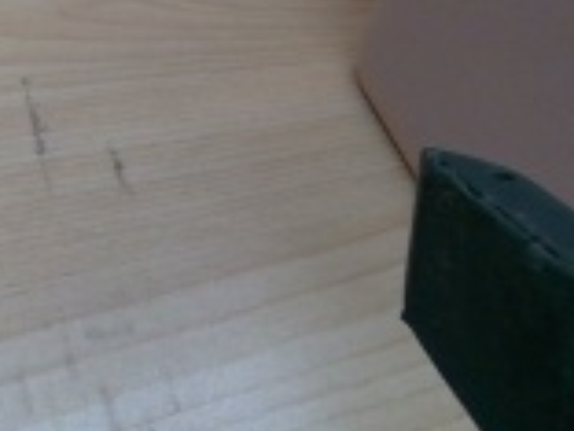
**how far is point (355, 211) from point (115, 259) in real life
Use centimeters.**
7.1 cm

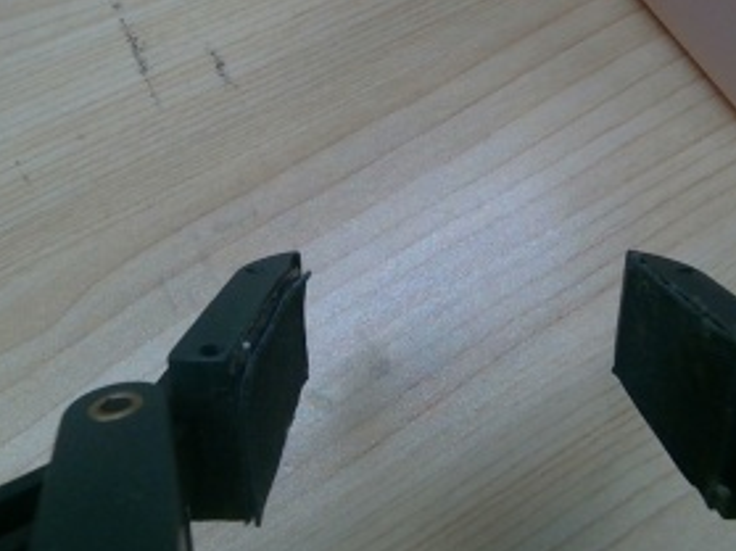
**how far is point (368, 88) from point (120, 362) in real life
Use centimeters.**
10.0 cm

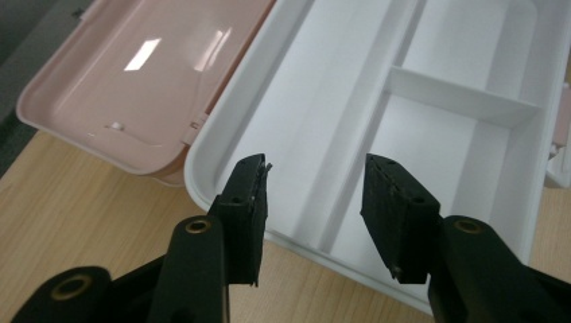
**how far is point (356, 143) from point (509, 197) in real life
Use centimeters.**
7.7 cm

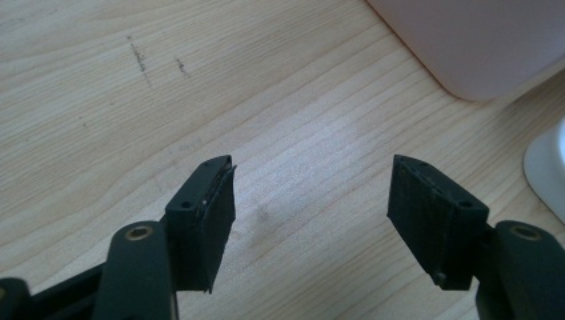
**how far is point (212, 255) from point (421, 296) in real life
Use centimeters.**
10.3 cm

